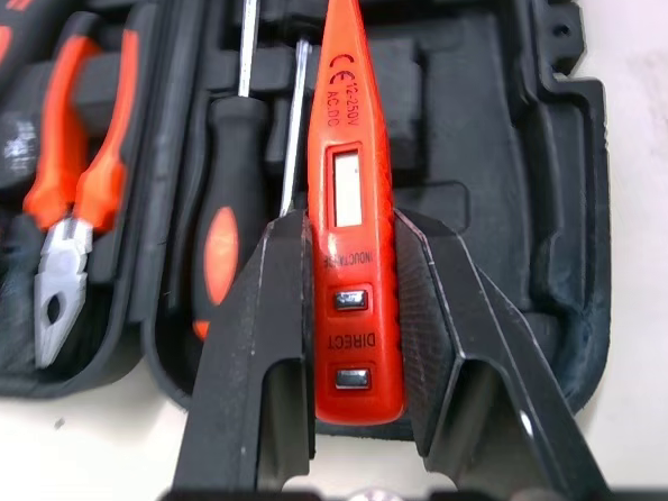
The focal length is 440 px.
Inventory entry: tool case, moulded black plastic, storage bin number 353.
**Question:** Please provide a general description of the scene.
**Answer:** A black gripper holds an upright orange-red voltage tester above an open black tool case. The case contains a screwdriver with a black and orange handle and, on the left, pliers with orange and black handles. The case rests on a pale surface.

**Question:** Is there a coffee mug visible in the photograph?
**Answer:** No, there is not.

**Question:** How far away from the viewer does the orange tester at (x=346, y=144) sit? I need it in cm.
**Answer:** 9.5 cm.

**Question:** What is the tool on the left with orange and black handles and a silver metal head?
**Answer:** A pair of pliers.

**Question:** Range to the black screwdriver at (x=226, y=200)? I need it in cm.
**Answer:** 15.9 cm.

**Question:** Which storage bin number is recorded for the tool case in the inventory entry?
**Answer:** Bin number 353.

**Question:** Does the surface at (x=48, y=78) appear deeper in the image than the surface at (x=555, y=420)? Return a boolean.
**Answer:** True

